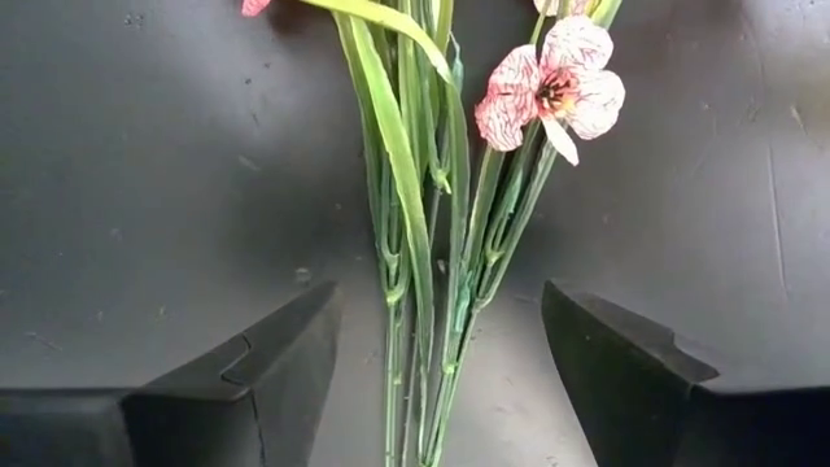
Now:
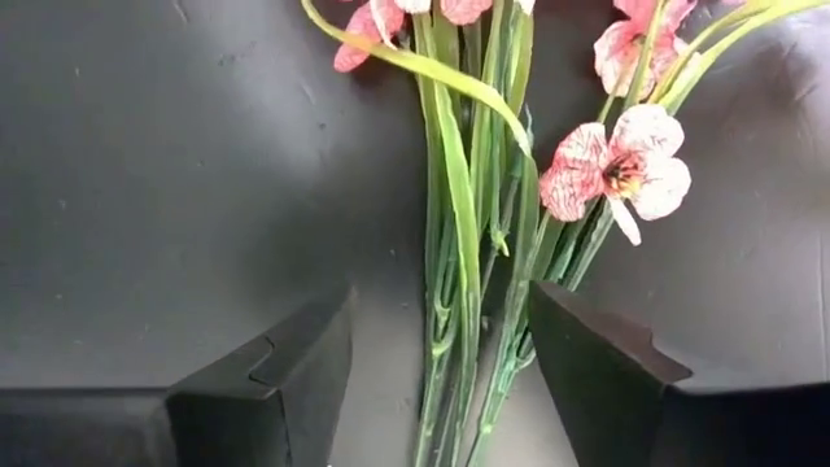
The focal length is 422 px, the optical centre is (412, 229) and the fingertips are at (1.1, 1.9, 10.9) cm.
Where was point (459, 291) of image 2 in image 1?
[405, 237]
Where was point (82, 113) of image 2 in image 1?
out of view
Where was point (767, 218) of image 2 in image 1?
[715, 130]
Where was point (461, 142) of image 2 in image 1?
[388, 81]
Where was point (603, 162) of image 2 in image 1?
[535, 83]
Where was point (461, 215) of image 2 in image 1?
[398, 159]
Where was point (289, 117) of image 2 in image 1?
[213, 74]
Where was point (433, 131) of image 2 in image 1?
[357, 71]
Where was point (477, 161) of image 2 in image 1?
[407, 99]
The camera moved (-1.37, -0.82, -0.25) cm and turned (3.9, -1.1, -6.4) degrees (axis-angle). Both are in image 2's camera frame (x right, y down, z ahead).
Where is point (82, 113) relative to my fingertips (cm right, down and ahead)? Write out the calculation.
Match in image 1: out of view, so can't triangulate
Estimated depth ≈ 13.0 cm
Right of the camera = (x − centre x) × depth / focal length = (82 − 412) × 13.0 / 422 = -10.2 cm
Down from the camera = (y − centre y) × depth / focal length = (113 − 229) × 13.0 / 422 = -3.6 cm
Offset = (right, down, depth) − fingertips = (-10.2, -3.6, 13.0) − (1.1, 1.9, 10.9) = (-11.3, -5.5, 2.1) cm
Between the fingers? no
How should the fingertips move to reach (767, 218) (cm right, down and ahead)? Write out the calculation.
Match in image 1: (715, 130)
Lens distortion: small
With the camera's turn undone = (715, 130) rotated by (-3.9, 1.1, 6.4) degrees = (732, 193)
Disparity in x = 732 − 767 = -35 px
Pixels from centre = 732 − 412 = 320 px
Depth = (focal length × move right − pixels from centre × move ahead) / disparity = (422 × (-1.37) − 320 × (-0.25)) / (-35) = (-578.14 − (-80)) / (-35) = -498.14 / (-35) = 14.2 cm
Right of the camera ≈ 12.1 cm
Down from the camera ≈ -0.4 cm
Offset = (right, down, depth) − fingertips = (12.1, -0.4, 14.2) − (1.1, 1.9, 10.9) = (11.0, -2.3, 3.3) cm
Between the fingers? no
